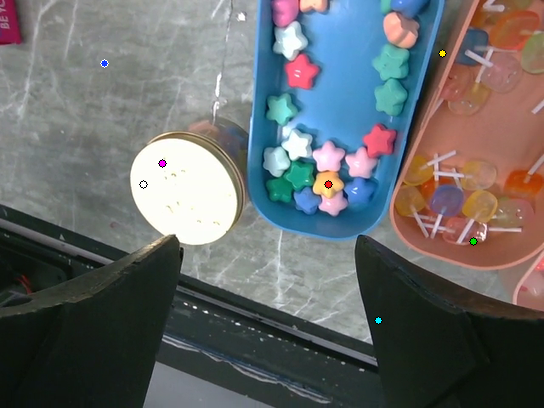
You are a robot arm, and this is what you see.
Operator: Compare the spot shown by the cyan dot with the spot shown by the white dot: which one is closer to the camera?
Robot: The spot shown by the cyan dot.
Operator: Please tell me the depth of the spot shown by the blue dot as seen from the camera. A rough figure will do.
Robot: 11in.
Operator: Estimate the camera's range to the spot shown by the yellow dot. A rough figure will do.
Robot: 8in.
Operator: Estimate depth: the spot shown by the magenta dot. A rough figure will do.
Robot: 9in.
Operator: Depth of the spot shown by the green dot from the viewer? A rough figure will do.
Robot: 10in.
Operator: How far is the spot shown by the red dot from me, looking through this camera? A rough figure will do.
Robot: 10in.
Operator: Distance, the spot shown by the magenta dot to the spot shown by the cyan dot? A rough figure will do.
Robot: 7in.
